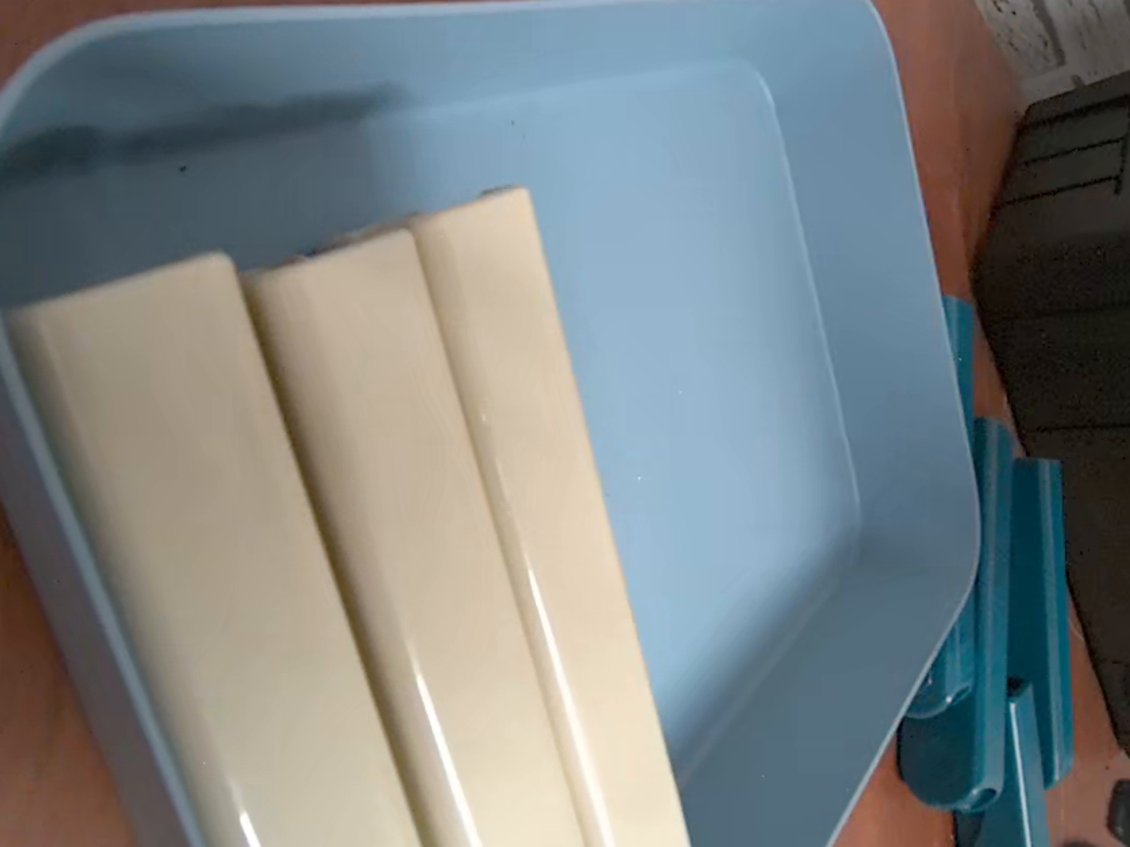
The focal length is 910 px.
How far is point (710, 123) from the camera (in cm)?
27.5
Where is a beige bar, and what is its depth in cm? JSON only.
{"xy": [343, 309], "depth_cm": 12.4}
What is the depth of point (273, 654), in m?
0.110
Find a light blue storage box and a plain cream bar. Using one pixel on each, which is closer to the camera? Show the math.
Light blue storage box: at (693, 128), depth ≈ 26.8 cm
Plain cream bar: at (145, 370), depth ≈ 10.2 cm
Depths: 10.2 < 26.8
Closer to the camera: plain cream bar
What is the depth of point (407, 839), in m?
0.127
